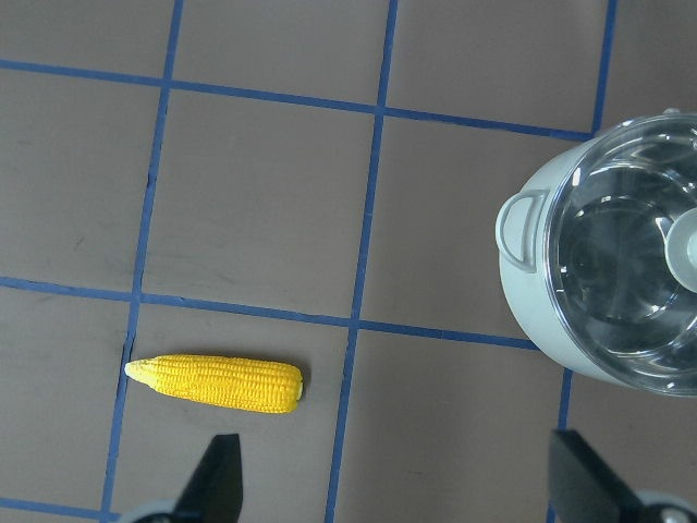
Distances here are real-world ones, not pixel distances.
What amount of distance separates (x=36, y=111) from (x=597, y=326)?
2.094 feet

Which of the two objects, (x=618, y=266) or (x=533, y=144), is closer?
(x=618, y=266)

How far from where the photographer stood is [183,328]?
0.549 m

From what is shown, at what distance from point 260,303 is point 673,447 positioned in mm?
480

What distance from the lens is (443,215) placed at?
1.829 ft

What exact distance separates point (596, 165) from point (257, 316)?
0.365 m

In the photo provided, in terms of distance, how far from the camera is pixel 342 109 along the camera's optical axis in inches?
22.08

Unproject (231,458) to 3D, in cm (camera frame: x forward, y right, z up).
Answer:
(13.4, -3.2, -5.3)

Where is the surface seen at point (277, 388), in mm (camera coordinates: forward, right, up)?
(504, -76, -128)

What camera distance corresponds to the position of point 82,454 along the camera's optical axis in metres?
0.542

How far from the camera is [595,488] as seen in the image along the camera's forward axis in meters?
0.117

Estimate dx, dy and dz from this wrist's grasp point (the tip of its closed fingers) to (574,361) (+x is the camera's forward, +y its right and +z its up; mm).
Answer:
(298, 190, -33)

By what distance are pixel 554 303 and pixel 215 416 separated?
0.367 m

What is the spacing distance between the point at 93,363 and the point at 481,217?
1.489 feet

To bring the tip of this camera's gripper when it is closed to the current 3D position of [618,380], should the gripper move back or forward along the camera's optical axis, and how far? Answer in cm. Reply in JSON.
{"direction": "forward", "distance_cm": 26.9}

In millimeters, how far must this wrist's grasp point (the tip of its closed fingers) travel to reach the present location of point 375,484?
425

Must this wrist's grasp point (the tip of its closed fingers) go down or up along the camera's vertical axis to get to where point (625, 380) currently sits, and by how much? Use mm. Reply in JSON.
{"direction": "down", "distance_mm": 43}

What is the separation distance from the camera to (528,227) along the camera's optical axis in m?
0.443

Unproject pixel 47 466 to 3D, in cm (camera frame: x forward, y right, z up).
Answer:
(54.1, -33.0, -22.3)

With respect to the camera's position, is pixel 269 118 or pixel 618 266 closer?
pixel 618 266

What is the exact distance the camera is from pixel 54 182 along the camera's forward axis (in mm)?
553

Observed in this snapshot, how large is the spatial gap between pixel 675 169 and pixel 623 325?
15.9cm

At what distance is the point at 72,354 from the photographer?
54.6 centimetres

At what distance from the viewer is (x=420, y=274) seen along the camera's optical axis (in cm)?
55.4
